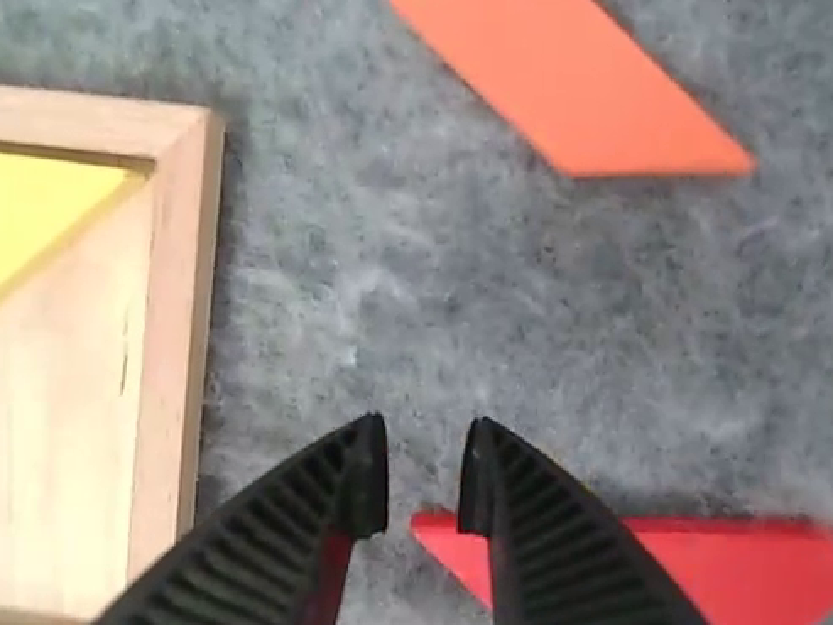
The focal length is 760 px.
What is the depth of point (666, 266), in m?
0.151
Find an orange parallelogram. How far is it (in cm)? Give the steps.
Position in the image: (565, 76)
Edges: (521, 132), (623, 27)
Apparent size = sqrt((623 - 521)^2 + (132 - 27)^2) = 146 px
Real size: about 2.6 cm
Distance from the camera = focal length * real size / apparent size = 760 * 2.6 / 146 = 13.5 cm
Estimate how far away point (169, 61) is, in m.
0.156
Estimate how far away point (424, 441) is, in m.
0.157
